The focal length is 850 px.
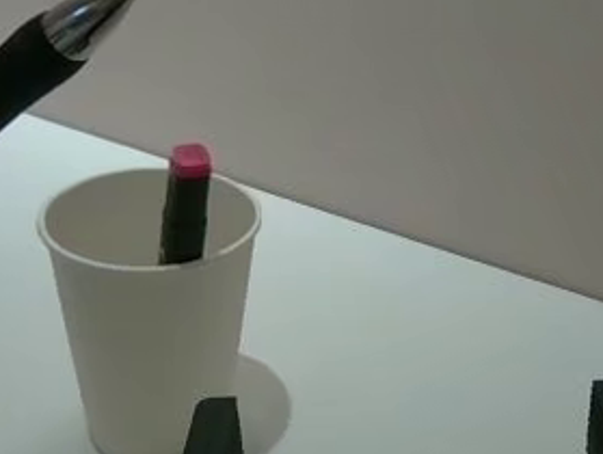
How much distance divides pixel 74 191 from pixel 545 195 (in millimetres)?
273

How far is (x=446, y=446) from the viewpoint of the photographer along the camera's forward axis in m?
0.407

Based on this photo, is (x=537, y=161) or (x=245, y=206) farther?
(x=537, y=161)

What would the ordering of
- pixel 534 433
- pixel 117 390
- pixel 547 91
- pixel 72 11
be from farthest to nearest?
pixel 547 91, pixel 534 433, pixel 117 390, pixel 72 11

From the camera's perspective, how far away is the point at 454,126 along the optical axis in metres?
0.514

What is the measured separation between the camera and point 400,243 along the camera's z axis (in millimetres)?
562

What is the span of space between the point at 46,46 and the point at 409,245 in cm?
43.4

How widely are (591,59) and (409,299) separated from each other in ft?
0.572

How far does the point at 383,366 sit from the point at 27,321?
0.641 feet

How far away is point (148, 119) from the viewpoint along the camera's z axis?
648 millimetres

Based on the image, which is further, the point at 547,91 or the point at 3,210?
the point at 3,210

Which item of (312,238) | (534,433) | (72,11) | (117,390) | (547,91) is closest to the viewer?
(72,11)

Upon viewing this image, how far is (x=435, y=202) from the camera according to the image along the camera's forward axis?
1.786 ft

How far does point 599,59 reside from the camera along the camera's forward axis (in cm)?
44.7

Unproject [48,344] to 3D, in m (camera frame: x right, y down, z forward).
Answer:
(-0.131, 0.061, 0.469)

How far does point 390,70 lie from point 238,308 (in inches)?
8.77

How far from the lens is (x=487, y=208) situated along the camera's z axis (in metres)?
0.527

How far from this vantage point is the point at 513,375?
451 millimetres

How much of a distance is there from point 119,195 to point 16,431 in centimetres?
12.2

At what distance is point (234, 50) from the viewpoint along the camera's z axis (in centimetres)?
57.9

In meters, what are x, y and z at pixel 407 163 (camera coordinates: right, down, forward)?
(0.069, -0.041, 0.544)

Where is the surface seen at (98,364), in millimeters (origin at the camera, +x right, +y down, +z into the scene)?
(-81, 55, 359)
